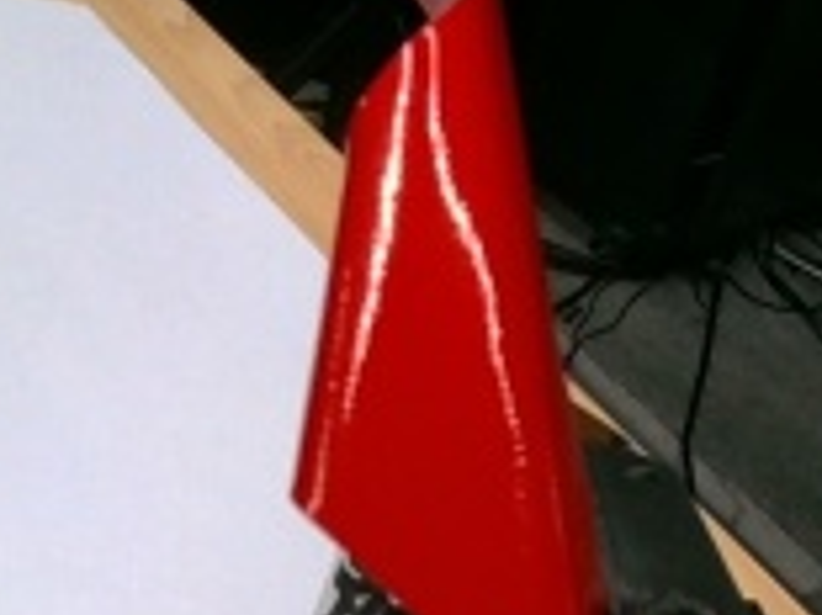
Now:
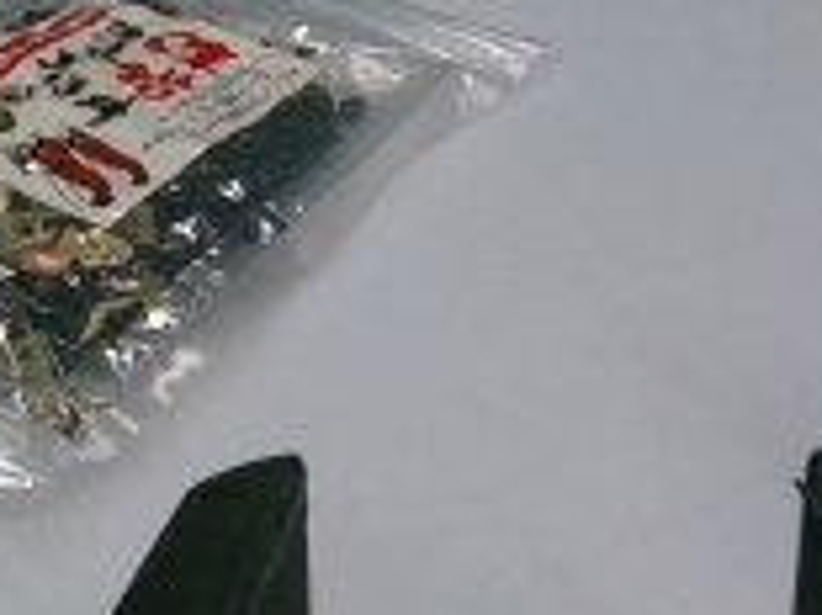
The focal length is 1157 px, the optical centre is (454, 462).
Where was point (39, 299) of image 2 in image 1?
out of view
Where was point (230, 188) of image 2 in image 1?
out of view
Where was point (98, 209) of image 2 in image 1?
out of view
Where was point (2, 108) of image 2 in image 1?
out of view
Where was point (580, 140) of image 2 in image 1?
out of view
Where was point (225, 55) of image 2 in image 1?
out of view
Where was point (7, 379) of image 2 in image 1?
out of view
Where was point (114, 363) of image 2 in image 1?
out of view
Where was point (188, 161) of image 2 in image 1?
out of view
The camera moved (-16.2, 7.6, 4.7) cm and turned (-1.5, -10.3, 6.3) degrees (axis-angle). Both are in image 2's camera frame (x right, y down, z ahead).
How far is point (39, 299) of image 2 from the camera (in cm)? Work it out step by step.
Match in image 1: out of view, so can't triangulate
Estimated depth ≈ 29.7 cm
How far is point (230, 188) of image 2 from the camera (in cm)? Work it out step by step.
Match in image 1: out of view, so can't triangulate
Estimated depth ≈ 33.6 cm
